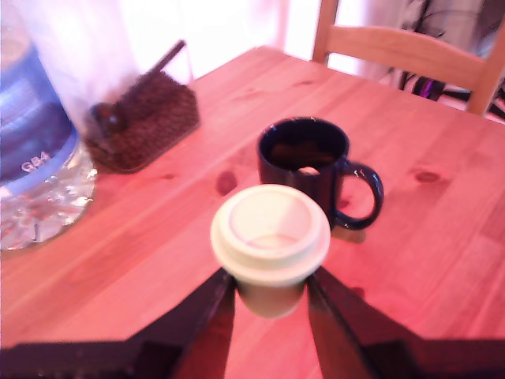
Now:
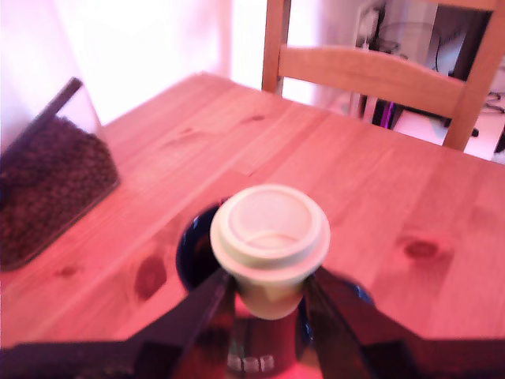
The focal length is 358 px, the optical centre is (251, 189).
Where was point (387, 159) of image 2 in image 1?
[410, 116]
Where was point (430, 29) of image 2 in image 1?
[474, 18]
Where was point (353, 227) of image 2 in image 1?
[376, 160]
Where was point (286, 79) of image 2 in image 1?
[332, 53]
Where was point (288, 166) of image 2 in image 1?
[329, 118]
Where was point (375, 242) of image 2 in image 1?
[392, 171]
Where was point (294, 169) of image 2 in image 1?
[334, 120]
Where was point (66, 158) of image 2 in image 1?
[168, 99]
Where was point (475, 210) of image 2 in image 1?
[475, 154]
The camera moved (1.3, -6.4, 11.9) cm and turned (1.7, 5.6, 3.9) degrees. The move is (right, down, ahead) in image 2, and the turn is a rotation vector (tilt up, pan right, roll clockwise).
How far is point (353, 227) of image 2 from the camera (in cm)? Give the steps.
In image 1: (376, 160)
Lens distortion: small
Without the rotation = (376, 160) rotated by (-1.7, -5.6, -3.9) degrees = (336, 164)
Parallax in y = 164 - 227 = -63 px
Pixels from centre = 164 - 189 = -25 px
Depth = (focal length * move down - pixels from centre * move ahead) / parallax = (358 * (-6.4) - (-25) * 11.9) / (-63) = (-2291.2 - (-297.5)) / (-63) = -1993.7 / (-63) = 31.6 cm
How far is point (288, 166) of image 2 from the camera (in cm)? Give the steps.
In image 1: (329, 118)
Lens distortion: small
Without the rotation = (329, 118) rotated by (-1.7, -5.6, -3.9) degrees = (288, 126)
Parallax in y = 126 - 166 = -40 px
Pixels from centre = 126 - 189 = -63 px
Depth = (focal length * move down - pixels from centre * move ahead) / parallax = (358 * (-6.4) - (-63) * 11.9) / (-40) = (-2291.2 - (-749.7)) / (-40) = -1541.5 / (-40) = 38.5 cm
